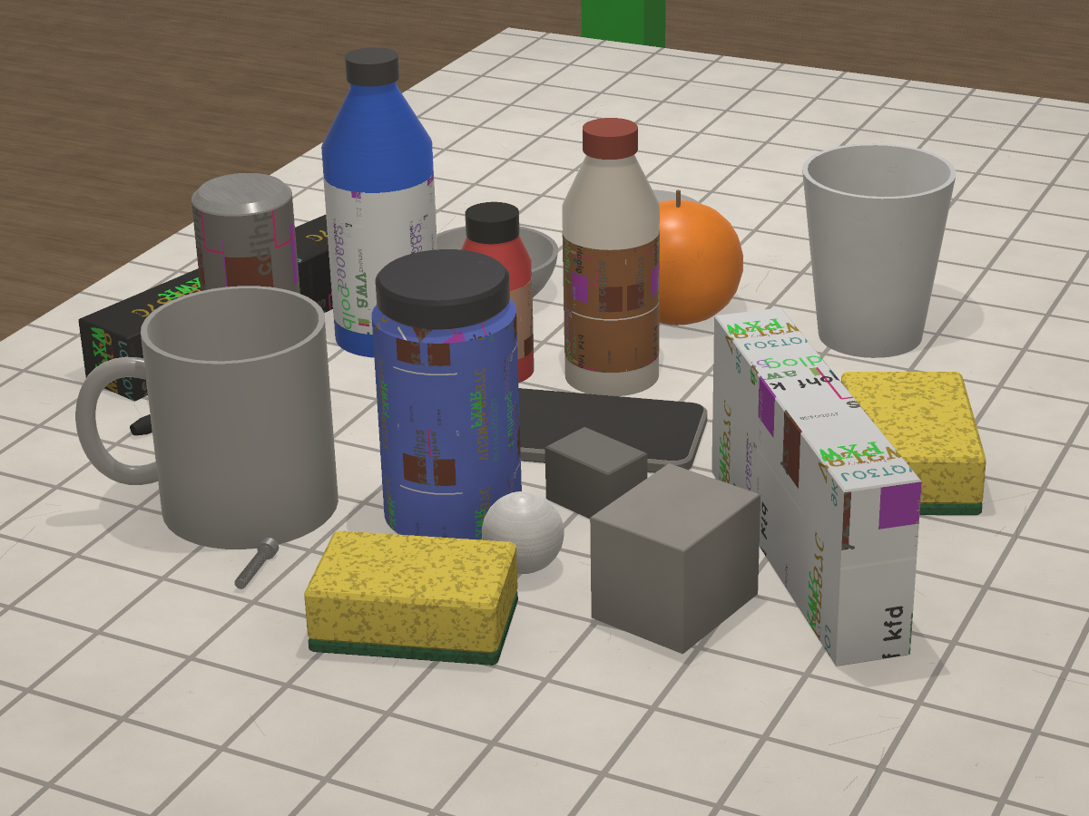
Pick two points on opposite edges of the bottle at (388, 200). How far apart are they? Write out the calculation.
Actual span: about 6.1 cm
Endpoints: (326, 205), (433, 198)
Apparent span = sqrt((433 - 326)^2 + (205 - 198)^2) = 107 px
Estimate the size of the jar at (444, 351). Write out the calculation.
Actual span: about 14.0 cm
Endpoints: (442, 249), (450, 536)
Apparent span = sqrt((450 - 442)^2 + (536 - 249)^2) = 287 px
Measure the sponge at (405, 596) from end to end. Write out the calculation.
Actual span: about 9.9 cm
Endpoints: (305, 590), (516, 604)
Apparent span = sqrt((516 - 305)^2 + (604 - 590)^2) = 211 px
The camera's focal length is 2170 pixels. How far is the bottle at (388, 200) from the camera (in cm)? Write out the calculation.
Distance from the camera = focal length * actual span / apparent span = 2170 * 6.1 / 107 = 123.7 cm
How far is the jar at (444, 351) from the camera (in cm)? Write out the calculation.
Distance from the camera = focal length * actual span / apparent span = 2170 * 14.0 / 287 = 105.9 cm
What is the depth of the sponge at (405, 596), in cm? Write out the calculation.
Distance from the camera = focal length * actual span / apparent span = 2170 * 9.9 / 211 = 101.8 cm
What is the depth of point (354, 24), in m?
4.570
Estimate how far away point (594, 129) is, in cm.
117.1
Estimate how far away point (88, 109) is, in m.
4.133
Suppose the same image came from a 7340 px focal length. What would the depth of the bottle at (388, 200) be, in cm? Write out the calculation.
Distance from the camera = focal length * actual span / apparent span = 7340 * 6.1 / 107 = 418.4 cm
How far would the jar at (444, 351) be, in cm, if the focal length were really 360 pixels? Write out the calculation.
Distance from the camera = focal length * actual span / apparent span = 360 * 14.0 / 287 = 17.6 cm
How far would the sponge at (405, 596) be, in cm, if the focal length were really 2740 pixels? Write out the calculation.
Distance from the camera = focal length * actual span / apparent span = 2740 * 9.9 / 211 = 128.6 cm
